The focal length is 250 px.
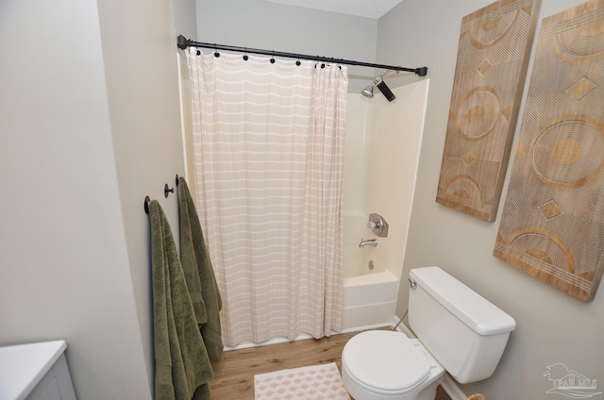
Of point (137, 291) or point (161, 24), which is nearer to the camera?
point (137, 291)

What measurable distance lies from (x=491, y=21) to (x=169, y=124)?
61.9 inches

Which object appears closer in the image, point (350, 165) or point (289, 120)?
point (289, 120)

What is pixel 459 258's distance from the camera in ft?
4.61

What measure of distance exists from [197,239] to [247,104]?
81cm

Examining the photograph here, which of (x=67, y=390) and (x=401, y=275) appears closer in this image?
(x=67, y=390)

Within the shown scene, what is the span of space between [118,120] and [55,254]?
1.32 ft

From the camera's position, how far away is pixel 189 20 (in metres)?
1.58

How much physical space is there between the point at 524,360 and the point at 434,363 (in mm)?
368

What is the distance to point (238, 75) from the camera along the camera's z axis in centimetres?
142

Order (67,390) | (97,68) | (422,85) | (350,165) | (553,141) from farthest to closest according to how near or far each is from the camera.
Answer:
(350,165) > (422,85) > (553,141) > (67,390) > (97,68)

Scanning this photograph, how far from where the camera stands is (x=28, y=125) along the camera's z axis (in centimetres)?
60

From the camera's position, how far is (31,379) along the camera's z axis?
2.00 ft

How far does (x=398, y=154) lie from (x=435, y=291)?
1038 millimetres

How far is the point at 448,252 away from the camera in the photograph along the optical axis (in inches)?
58.2

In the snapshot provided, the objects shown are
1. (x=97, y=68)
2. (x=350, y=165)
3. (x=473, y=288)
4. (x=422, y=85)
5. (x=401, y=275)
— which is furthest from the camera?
(x=350, y=165)

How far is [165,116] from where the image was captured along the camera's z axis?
3.60ft

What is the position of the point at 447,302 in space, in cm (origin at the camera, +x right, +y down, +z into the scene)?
(69, 49, 119)

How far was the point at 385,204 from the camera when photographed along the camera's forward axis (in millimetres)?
2088

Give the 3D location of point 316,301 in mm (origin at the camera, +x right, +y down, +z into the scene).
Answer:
(107, 741, 1831)

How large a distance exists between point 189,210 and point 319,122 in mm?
917

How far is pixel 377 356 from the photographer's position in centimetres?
125

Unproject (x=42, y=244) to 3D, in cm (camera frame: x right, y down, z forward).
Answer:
(-69, 12, 67)
